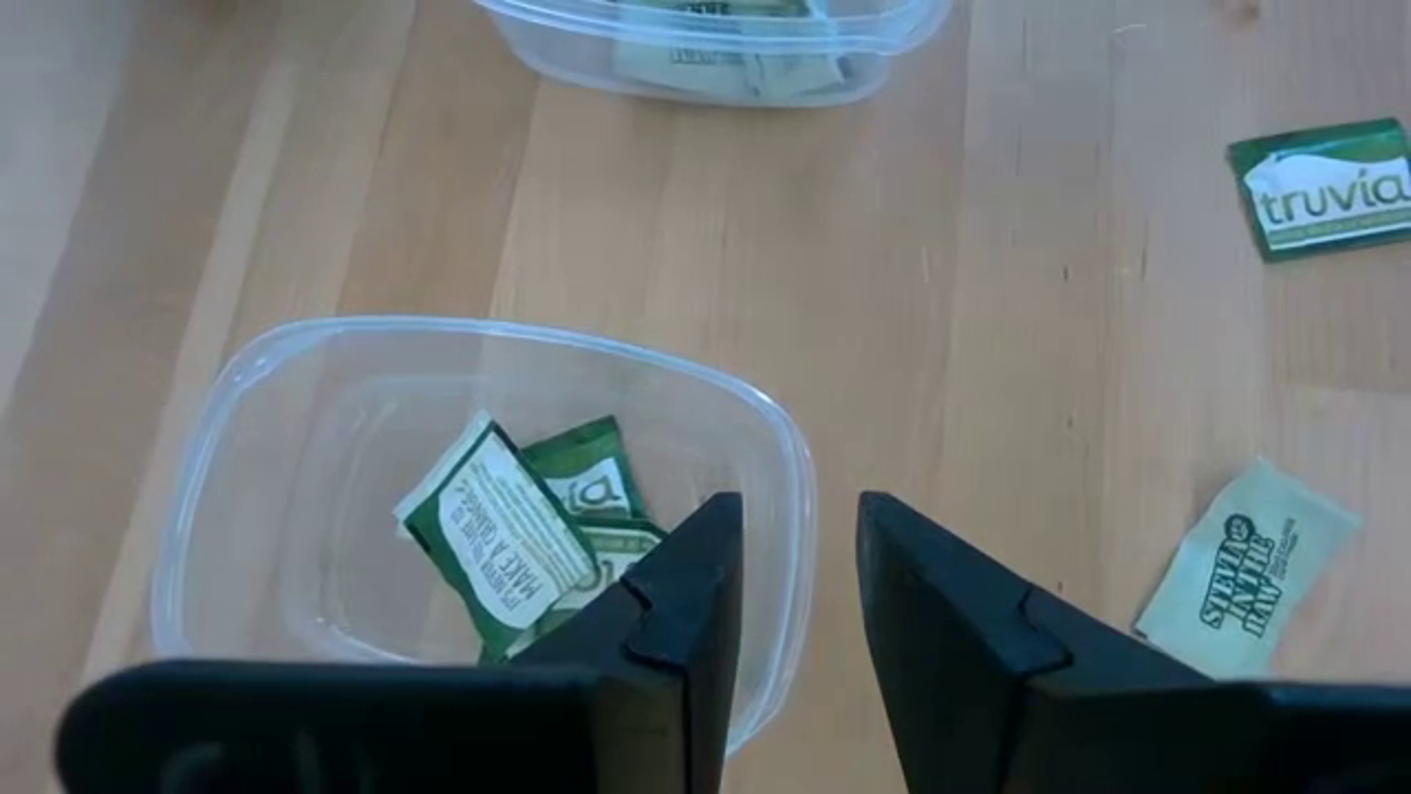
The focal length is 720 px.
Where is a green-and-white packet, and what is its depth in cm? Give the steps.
Position in the image: (1262, 543)
Edges: (1187, 538), (1295, 606)
Size in pixels = sqrt((1295 - 1187)^2 + (606 - 538)^2) = 128 px
True size: about 3.4 cm
Distance = focal length * true size / size in pixels = 720 * 3.4 / 128 = 19.1 cm
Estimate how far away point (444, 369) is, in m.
0.21
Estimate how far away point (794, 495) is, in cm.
20.2
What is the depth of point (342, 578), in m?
0.20
